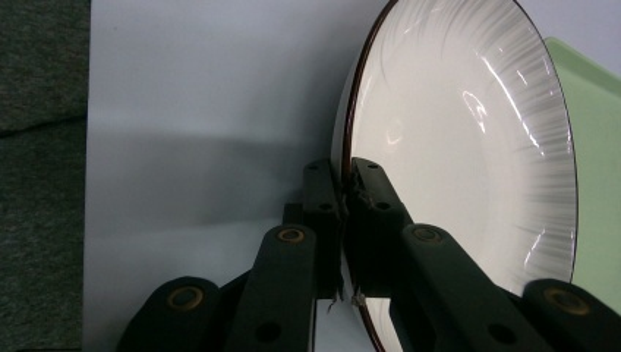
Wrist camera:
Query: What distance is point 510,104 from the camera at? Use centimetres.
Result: Estimated at 18.4 centimetres.
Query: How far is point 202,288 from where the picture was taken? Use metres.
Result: Its depth is about 0.060 metres.
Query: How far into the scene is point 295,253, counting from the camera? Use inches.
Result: Its depth is about 2.6 inches.
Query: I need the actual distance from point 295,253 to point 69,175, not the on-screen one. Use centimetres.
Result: 68.2 centimetres
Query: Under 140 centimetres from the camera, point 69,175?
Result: Yes
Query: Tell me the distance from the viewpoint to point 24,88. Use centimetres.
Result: About 55.4 centimetres from the camera.
